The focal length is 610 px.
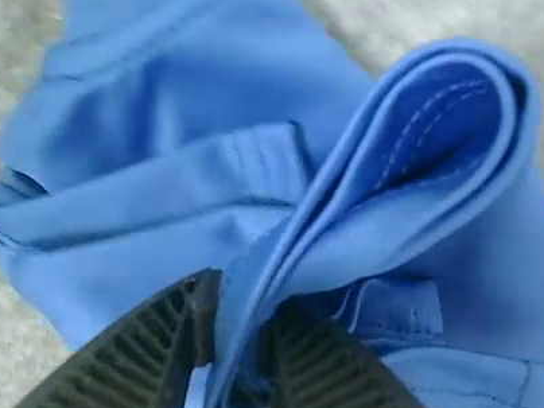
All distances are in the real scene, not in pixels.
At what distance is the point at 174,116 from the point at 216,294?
0.055 meters

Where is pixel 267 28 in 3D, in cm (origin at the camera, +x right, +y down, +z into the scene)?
(-0.1, -4.5, 15.4)

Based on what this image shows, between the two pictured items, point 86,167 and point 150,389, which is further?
point 86,167

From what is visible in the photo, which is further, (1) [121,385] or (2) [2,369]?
(2) [2,369]

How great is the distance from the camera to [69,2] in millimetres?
162

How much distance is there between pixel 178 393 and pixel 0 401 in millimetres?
126

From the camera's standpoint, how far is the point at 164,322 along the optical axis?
0.380 feet

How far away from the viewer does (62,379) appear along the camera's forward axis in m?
0.096

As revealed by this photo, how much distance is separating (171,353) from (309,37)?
9.0 cm

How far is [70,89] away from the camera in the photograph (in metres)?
0.155

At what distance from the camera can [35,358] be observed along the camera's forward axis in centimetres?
19.8

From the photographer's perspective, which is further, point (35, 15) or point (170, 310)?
point (35, 15)

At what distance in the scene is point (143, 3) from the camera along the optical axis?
15.2cm

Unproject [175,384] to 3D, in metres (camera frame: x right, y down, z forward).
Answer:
(-0.016, 0.030, 0.103)

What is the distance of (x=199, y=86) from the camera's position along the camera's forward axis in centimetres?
15.7

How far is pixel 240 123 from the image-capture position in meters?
0.161

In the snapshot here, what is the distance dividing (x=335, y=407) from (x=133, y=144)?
0.094m

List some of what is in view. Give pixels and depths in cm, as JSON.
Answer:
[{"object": "blue shirt", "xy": [167, 136], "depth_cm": 16.1}]
